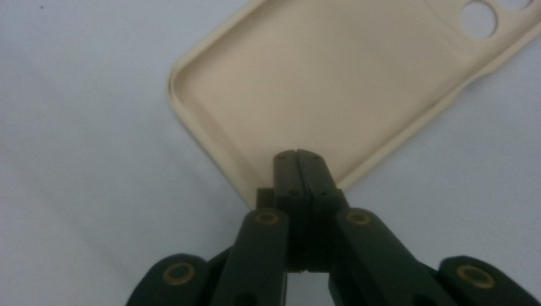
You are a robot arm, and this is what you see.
Query: Find the distance between the case at (332, 83) and the camera. Measure in cm.
Result: 12.1 cm.
Query: depth from camera for the spot at pixel (383, 153)
Measure in cm.
Result: 12.1 cm.
Query: What's the distance to the spot at pixel (285, 46) from the camera position? Measure in cm.
Result: 12.1 cm.
